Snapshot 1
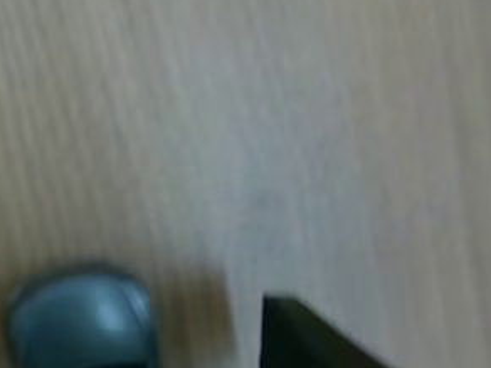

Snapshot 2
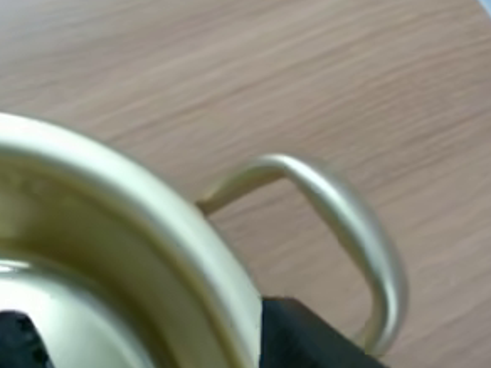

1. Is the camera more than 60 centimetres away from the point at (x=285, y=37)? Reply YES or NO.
NO.
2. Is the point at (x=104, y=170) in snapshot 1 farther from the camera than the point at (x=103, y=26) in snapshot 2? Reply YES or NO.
NO.
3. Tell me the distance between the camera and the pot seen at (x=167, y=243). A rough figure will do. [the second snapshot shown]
Approximately 15 centimetres.
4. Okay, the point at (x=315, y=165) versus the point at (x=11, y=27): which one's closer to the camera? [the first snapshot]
The point at (x=11, y=27).
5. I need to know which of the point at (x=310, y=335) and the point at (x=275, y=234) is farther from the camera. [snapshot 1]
The point at (x=275, y=234).
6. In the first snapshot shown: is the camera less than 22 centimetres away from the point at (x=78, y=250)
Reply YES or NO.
YES.
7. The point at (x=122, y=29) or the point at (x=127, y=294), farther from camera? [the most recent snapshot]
The point at (x=122, y=29).
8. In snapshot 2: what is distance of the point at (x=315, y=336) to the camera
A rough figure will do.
Approximately 10 centimetres.
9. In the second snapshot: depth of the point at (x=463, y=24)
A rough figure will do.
Approximately 28 centimetres.
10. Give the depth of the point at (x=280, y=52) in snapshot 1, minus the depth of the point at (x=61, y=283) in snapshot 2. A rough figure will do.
-7 centimetres.
